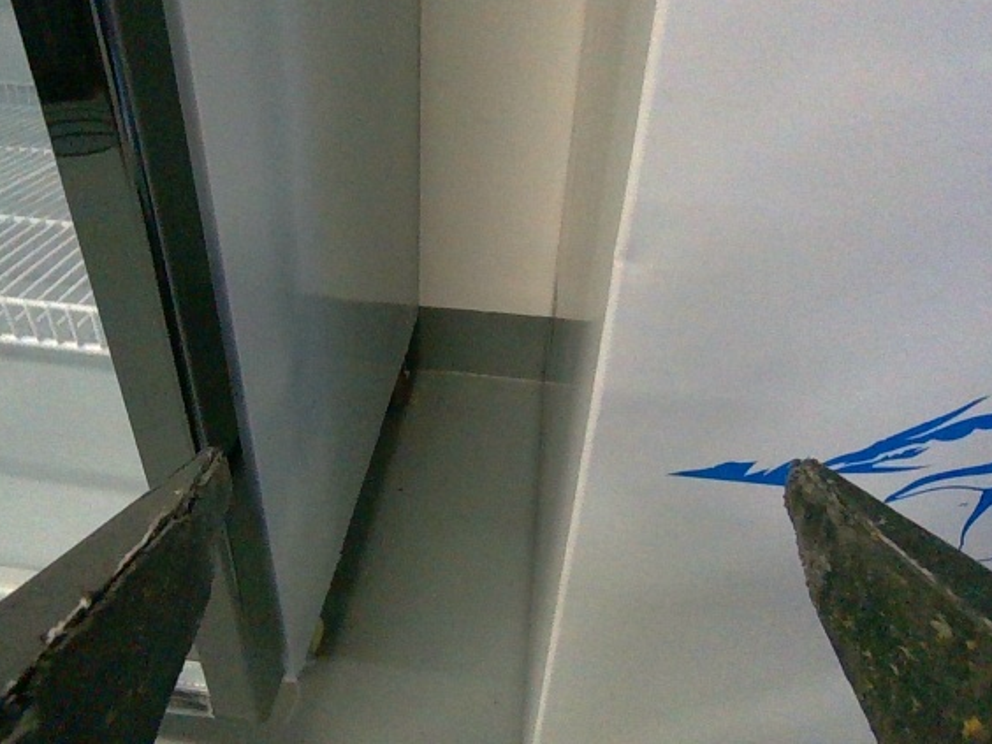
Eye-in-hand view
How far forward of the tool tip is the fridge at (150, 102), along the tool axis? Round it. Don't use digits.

Nineteen centimetres.

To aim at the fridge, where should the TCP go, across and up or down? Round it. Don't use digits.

Left: twelve centimetres, up: one centimetre.

